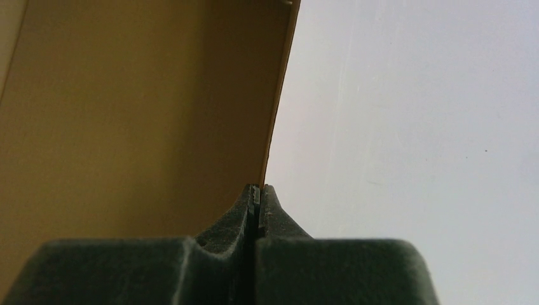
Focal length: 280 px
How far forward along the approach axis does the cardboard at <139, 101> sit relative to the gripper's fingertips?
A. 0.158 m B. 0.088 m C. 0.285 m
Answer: B
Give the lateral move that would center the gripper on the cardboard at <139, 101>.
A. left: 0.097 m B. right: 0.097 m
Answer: A
